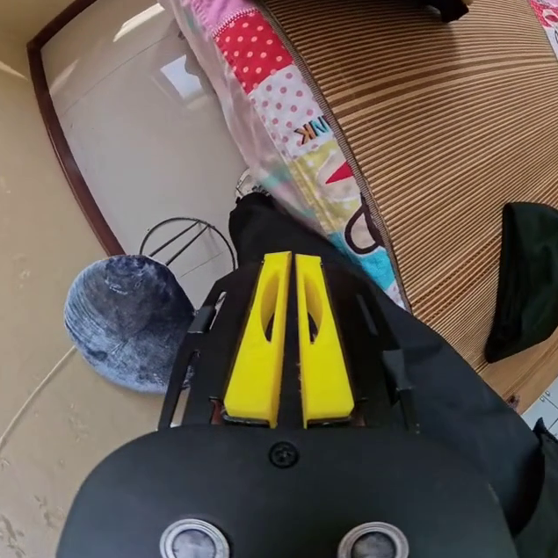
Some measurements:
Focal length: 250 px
Say the depth of the surface at (142, 183). Roughly is fine.
around 0.91 m
Compute the norm of the vector from the surface at (128, 308) to the surface at (227, 228). Roughly is fine.
around 0.60 m
What's the distance from my viewpoint to the surface at (140, 280)? Roughly is fine.
around 0.49 m
